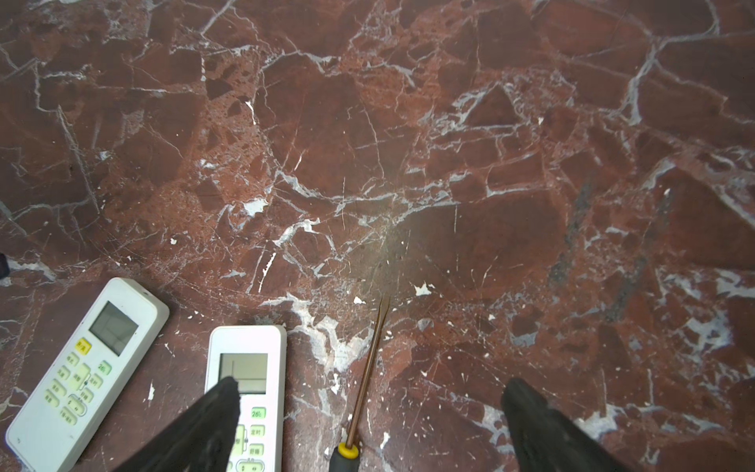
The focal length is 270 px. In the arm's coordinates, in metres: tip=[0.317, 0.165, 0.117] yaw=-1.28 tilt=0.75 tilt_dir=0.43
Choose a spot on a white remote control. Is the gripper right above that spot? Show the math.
White remote control: pixel (53, 426)
Spot straight below the gripper: (383, 353)
Error right in the image ≈ -0.242 m
Error up in the image ≈ -0.046 m
Image right, in the arm's axes = (cos(yaw), sin(yaw)) = (cos(-1.28), sin(-1.28)) = (0.287, -0.958)
Image up, in the arm's axes = (-sin(yaw), cos(yaw)) = (0.958, 0.287)
Move = error right × image right + error up × image up = -0.242 × (0.287, -0.958) + (-0.046) × (0.958, 0.287) = (-0.114, 0.219) m
Target = tip + move = (0.317, 0.165) + (-0.114, 0.219) = (0.203, 0.384) m
Length of the move = √((-0.114)² + 0.219²) = 0.247 m
Lined up (within 0.02 m)? 0.247 ≥ 0.02, so no
